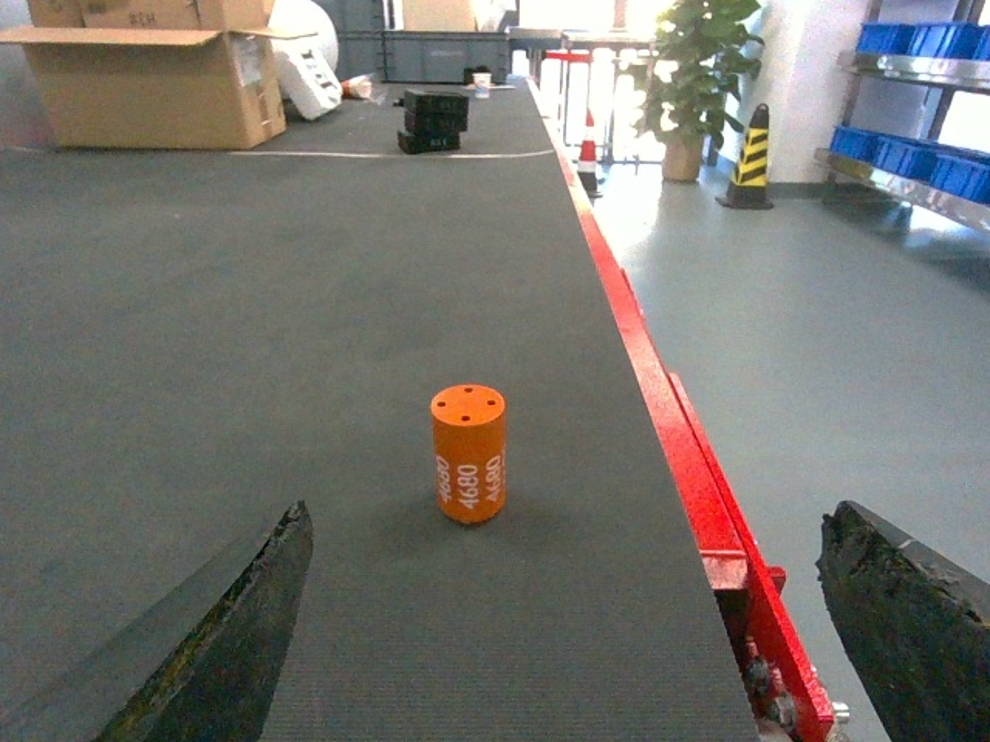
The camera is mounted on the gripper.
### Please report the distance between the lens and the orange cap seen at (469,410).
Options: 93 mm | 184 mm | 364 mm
364 mm

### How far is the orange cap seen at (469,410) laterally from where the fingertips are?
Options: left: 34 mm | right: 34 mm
left: 34 mm

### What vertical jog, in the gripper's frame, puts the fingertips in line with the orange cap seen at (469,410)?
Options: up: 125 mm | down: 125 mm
down: 125 mm

